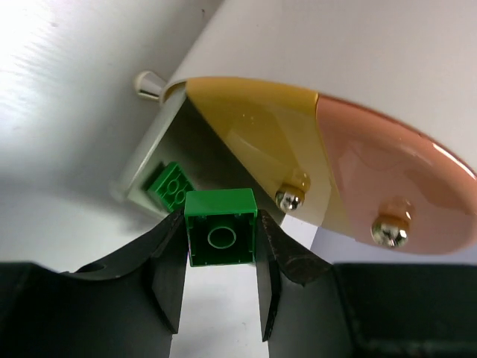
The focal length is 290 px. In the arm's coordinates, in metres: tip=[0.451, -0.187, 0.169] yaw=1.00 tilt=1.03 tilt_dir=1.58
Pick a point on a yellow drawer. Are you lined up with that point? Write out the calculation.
Yellow drawer: at (261, 142)
Where the gripper would land if lowered straight down: (222, 214)
Offset right in the picture ≈ 0.047 m
Offset up in the picture ≈ 0.027 m
Picture right, in the arm's axes = (cos(yaw), sin(yaw)) = (cos(1.00), sin(1.00)) = (0.540, 0.841)
Picture up, in the arm's axes = (-sin(yaw), cos(yaw)) = (-0.841, 0.540)
Move = offset right * picture right + offset up * picture up = 0.047 * (0.540, 0.841) + 0.027 * (-0.841, 0.540) = (0.003, 0.054) m
New position = tip + move = (0.451, -0.187) + (0.003, 0.054) = (0.454, -0.133) m
Length of the move = sqrt(0.003^2 + 0.054^2) = 0.054 m
Lined up (within 0.02 m)? 0.054 >= 0.02, so no
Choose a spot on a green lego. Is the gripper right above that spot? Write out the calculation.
Green lego: at (220, 228)
Where the gripper would land if lowered straight down: (222, 214)
Offset right in the picture ≈ -0.015 m
Offset up in the picture ≈ 0.002 m
Picture right, in the arm's axes = (cos(yaw), sin(yaw)) = (cos(1.00), sin(1.00)) = (0.540, 0.841)
Picture up, in the arm's axes = (-sin(yaw), cos(yaw)) = (-0.841, 0.540)
Move = offset right * picture right + offset up * picture up = -0.015 * (0.540, 0.841) + 0.002 * (-0.841, 0.540) = (-0.010, -0.012) m
New position = tip + move = (0.451, -0.187) + (-0.010, -0.012) = (0.441, -0.199) m
Length of the move = sqrt((-0.010)^2 + (-0.012)^2) = 0.016 m
Lined up (within 0.02 m)? 0.016 < 0.02, so yes
